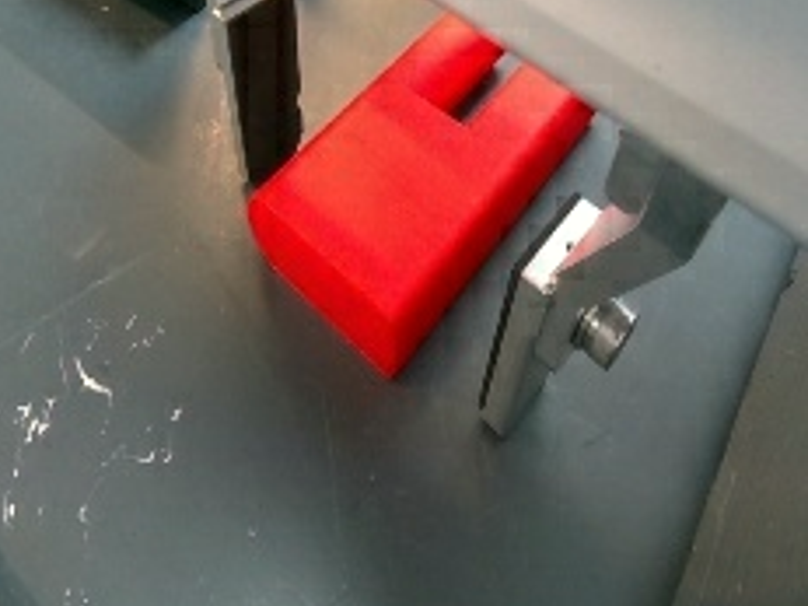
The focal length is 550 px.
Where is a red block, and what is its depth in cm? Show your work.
Pixel: (379, 222)
Opposite edges: (333, 119), (492, 245)
Size in pixels = √((492 − 333)² + (245 − 119)²) = 203 px
Real size ≈ 5.0 cm
Distance = focal length × real size ÷ size in pixels = 550 × 5.0 ÷ 203 = 13.5 cm
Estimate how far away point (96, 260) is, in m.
0.159
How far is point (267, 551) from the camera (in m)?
0.120
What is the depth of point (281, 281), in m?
0.152
